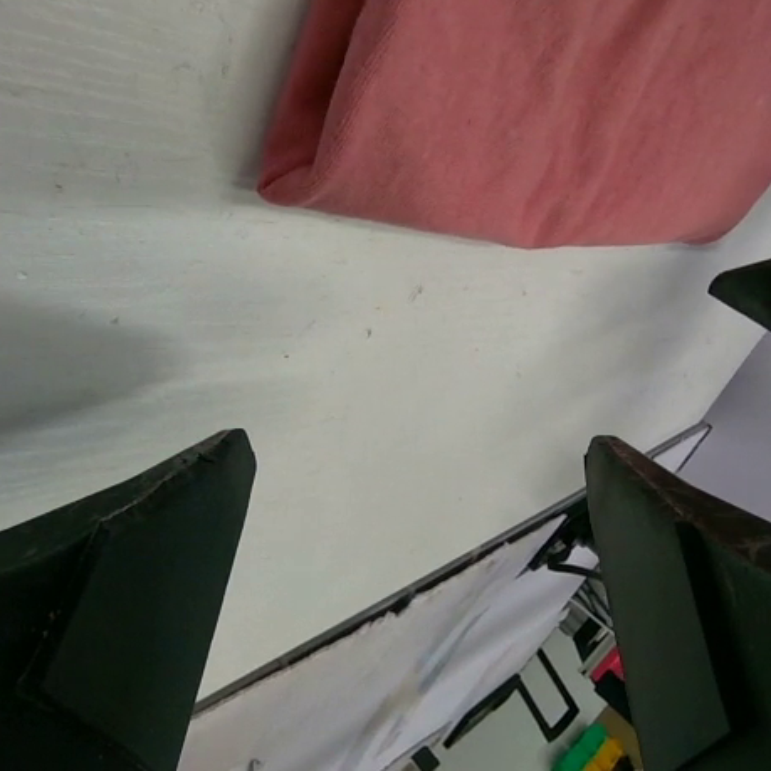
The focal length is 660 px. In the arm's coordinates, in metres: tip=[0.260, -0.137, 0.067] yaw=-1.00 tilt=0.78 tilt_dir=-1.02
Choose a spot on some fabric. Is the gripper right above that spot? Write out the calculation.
Fabric: pixel (528, 106)
Spot straight below the gripper: (280, 328)
Gap right in the image ~ 0.069 m
Gap up in the image ~ 0.043 m
Image right, in the arm's axes = (cos(yaw), sin(yaw)) = (cos(-1.00), sin(-1.00)) = (0.540, -0.841)
Image up, in the arm's axes = (-sin(yaw), cos(yaw)) = (0.841, 0.540)
Move = gap right * image right + gap up * image up = 0.069 * (0.540, -0.841) + 0.043 * (0.841, 0.540) = (0.073, -0.035) m
Goal = tip + move = (0.260, -0.137) + (0.073, -0.035) = (0.333, -0.172) m
Length of the move = sqrt(0.073**2 + (-0.035)**2) = 0.081 m
Lined up (within 0.02 m)? 0.081 >= 0.02, so no
